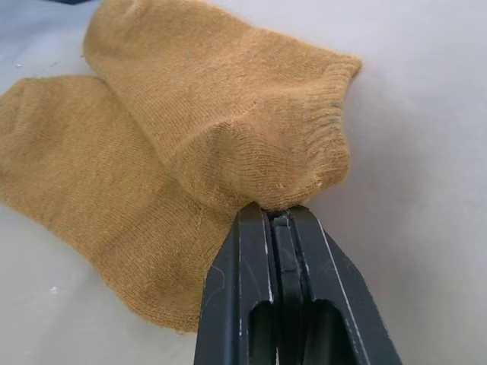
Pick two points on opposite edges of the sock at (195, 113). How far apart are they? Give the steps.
Actual size: about 12.4 cm
Edge pixels: (69, 243), (274, 33)
Size in the image = sqrt((274 - 69)^2 + (243 - 33)^2) = 293 px
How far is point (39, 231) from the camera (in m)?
0.129
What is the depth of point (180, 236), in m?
0.101
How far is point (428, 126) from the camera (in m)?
0.115
